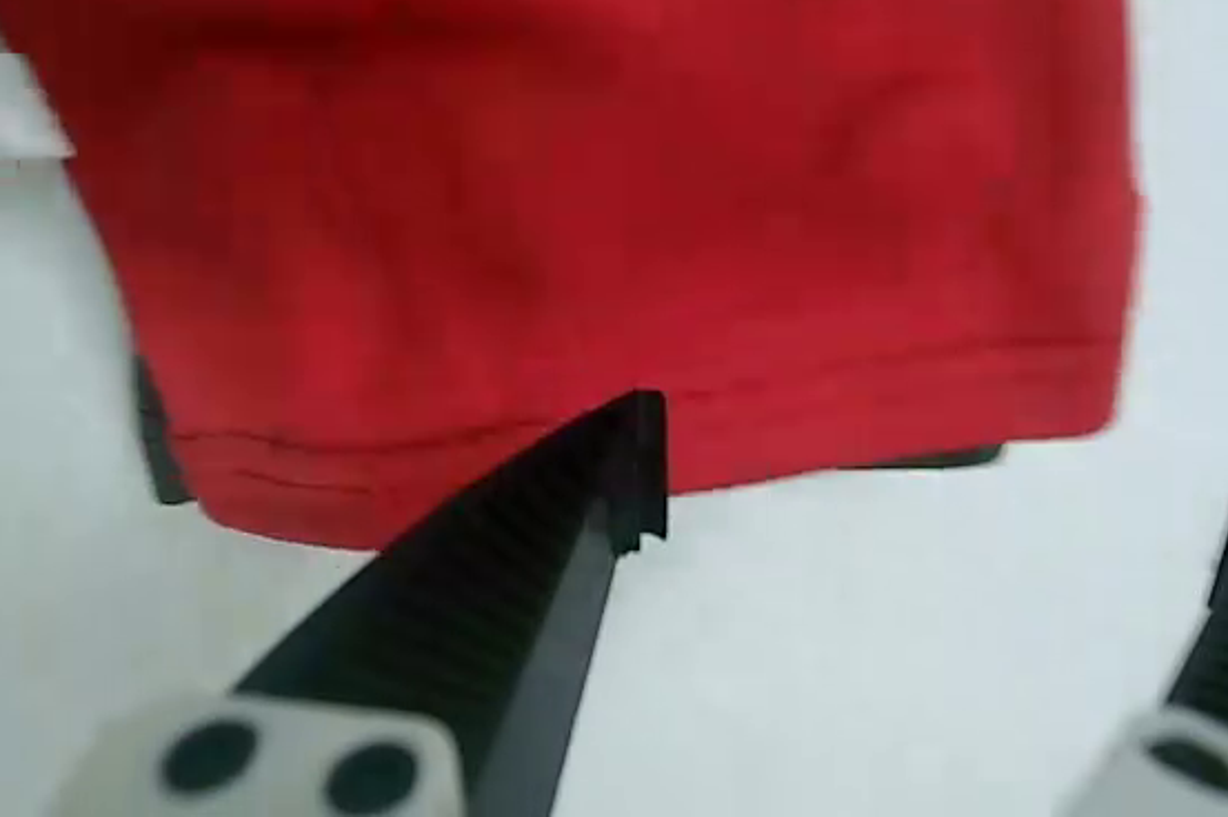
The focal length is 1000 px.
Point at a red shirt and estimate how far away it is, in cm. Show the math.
Position in the image: (587, 85)
Opposite edges: (74, 150), (1131, 150)
Size in pixels = 1131 - 74 = 1057 px
Real size ~ 15.0 cm
Distance from the camera = focal length * real size / size in pixels = 1000 * 15.0 / 1057 = 14.2 cm
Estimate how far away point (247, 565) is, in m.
0.186
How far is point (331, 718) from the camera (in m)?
0.076
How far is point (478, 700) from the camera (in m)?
0.081
